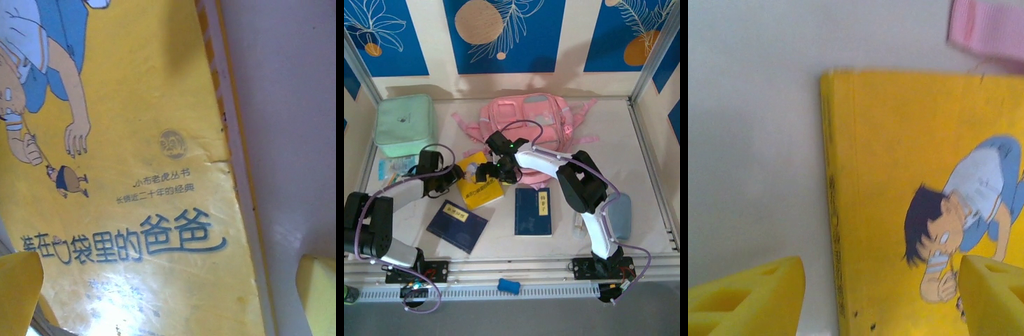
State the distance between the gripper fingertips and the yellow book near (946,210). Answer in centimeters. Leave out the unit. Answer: 4.7
